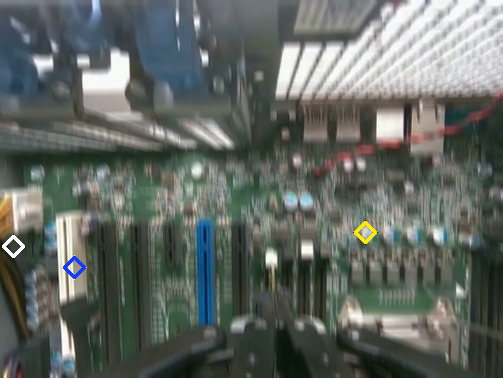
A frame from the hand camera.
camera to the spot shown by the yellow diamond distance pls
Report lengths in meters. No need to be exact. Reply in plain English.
It's about 0.18 m away.
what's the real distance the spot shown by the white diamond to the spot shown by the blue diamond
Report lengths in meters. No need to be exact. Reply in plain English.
Best guess: 0.04 m.
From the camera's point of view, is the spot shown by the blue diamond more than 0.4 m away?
No.
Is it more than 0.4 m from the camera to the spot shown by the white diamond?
No.
